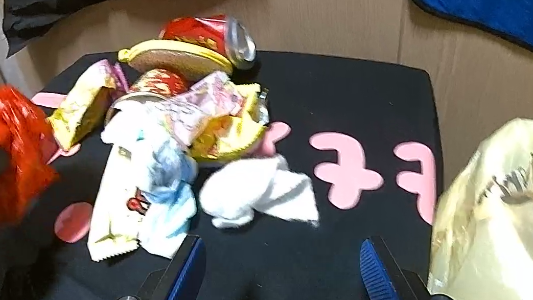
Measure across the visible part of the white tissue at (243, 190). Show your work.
Physical size ≈ 7.6 cm
Edges: (199, 192), (313, 189)
Size in the image = √((313 - 199)² + (192 - 189)²) = 114 px
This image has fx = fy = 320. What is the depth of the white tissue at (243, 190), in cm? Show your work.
Distance from the camera = focal length · physical size / size in the image = 320 · 7.6 / 114 = 21.3 cm
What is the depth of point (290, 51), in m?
0.387
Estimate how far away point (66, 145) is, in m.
0.287
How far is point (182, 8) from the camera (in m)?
0.390
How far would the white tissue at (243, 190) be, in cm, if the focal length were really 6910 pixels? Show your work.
Distance from the camera = focal length · physical size / size in the image = 6910 · 7.6 / 114 = 460.7 cm
